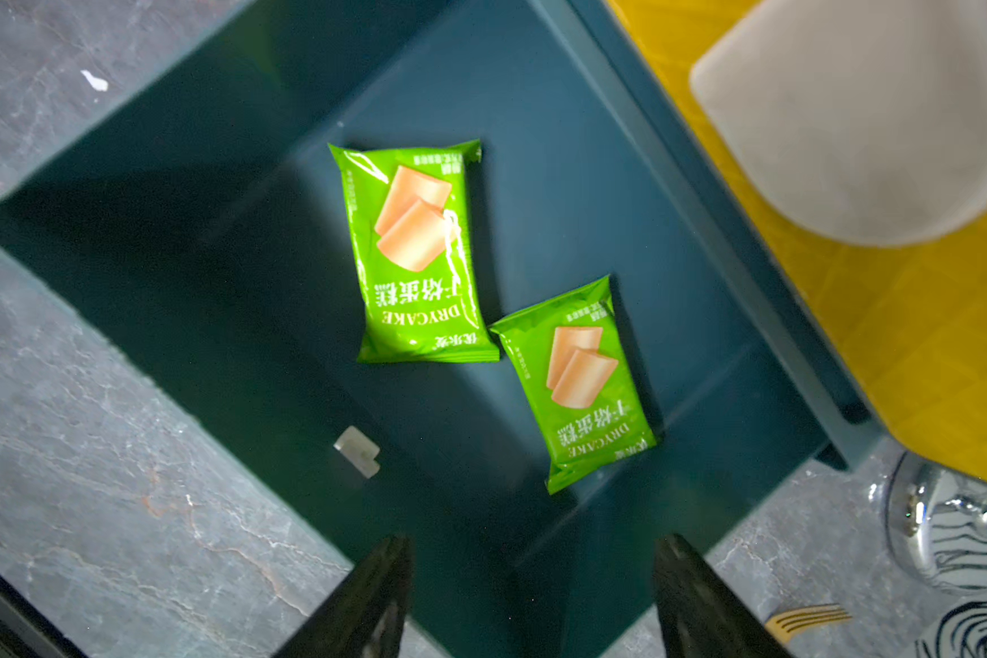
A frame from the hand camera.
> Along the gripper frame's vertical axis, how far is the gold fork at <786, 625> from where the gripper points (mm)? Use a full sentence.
In the gripper's frame, the vertical correction needed to align with the gold fork at <786, 625> is 241 millimeters down.
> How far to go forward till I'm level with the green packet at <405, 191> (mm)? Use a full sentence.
The approach depth from the fingertips to the green packet at <405, 191> is about 127 millimeters.
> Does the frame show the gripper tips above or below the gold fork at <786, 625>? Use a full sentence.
In the frame, the gripper tips are above the gold fork at <786, 625>.
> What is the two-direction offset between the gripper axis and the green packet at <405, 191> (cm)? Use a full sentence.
Aligning the claw with the green packet at <405, 191> in the end effector's frame takes 6.2 centimeters to the left and 6.5 centimeters up.
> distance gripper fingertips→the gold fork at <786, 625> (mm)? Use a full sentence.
The gap from the gripper tips to the gold fork at <786, 625> is around 335 millimeters.
